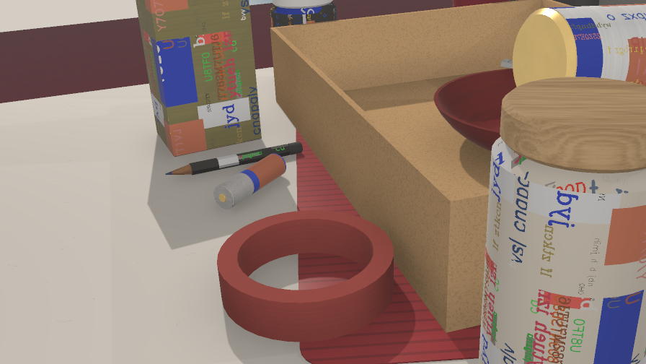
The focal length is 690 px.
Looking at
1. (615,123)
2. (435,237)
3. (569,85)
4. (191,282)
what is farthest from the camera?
(191,282)

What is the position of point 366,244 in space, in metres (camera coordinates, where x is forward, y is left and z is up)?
(0.398, -0.025, -0.036)

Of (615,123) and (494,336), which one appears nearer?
(615,123)

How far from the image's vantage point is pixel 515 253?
0.787 ft

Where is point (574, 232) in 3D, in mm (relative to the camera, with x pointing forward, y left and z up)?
(222, -82, -16)

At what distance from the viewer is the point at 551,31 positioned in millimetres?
466

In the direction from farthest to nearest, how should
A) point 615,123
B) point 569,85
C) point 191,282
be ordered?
point 191,282, point 569,85, point 615,123

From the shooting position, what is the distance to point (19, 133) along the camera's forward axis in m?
0.65

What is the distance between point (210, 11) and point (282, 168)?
14.0 cm

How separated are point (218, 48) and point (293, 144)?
10.0cm

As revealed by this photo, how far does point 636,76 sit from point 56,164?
17.97 inches

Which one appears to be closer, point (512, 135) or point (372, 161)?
point (512, 135)

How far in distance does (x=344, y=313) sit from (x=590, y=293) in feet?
0.47

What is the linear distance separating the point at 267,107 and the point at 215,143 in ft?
0.36

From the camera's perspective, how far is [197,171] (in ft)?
1.77

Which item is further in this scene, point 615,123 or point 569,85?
point 569,85

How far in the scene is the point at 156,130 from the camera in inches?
24.88

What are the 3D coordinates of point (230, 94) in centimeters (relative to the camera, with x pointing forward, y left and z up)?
(58.1, 7.8, 7.4)

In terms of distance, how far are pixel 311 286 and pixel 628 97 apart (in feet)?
0.70

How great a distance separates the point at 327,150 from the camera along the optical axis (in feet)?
1.73

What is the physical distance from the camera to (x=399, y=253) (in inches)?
15.80

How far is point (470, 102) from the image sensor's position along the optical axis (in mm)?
601

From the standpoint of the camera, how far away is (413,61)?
0.72 m
